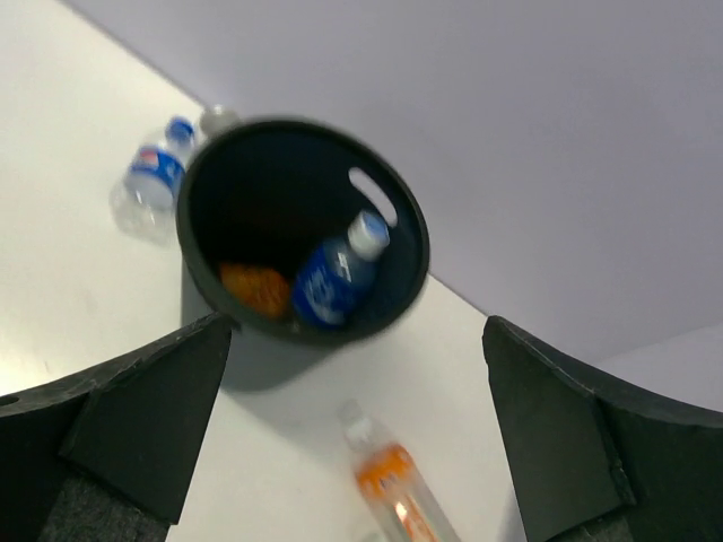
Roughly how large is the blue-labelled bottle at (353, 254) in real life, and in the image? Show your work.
Physical span ~ 12.4 cm
Opposite edges: (305, 321), (381, 217)
Span in pixels = sqrt((381 - 305)**2 + (321 - 217)**2) = 129 px
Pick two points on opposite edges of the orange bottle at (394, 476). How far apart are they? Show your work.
Physical span ~ 6.2 cm
Opposite edges: (363, 496), (414, 465)
Span in pixels = sqrt((414 - 363)**2 + (496 - 465)**2) = 60 px
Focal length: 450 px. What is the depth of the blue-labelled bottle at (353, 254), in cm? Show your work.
Depth = focal length * physical span / span in pixels = 450 * 12.4 / 129 = 43.3 cm
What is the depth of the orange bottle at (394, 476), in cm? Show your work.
Depth = focal length * physical span / span in pixels = 450 * 6.2 / 60 = 46.5 cm
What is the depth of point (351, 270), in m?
0.40
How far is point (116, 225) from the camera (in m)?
0.51
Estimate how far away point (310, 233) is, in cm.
45.5
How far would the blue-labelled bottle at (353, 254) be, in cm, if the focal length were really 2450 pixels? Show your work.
Depth = focal length * physical span / span in pixels = 2450 * 12.4 / 129 = 235.5 cm
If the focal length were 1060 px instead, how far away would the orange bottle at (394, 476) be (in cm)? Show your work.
Depth = focal length * physical span / span in pixels = 1060 * 6.2 / 60 = 109.5 cm
